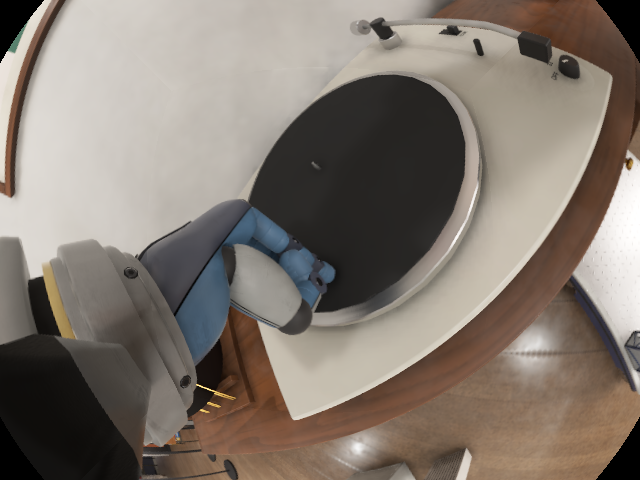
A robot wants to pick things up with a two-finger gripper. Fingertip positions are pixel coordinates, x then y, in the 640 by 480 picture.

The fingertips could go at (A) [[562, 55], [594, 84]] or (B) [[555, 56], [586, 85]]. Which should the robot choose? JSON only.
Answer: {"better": "B", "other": "slips"}

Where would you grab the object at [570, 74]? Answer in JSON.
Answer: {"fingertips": [[547, 63], [589, 78]]}

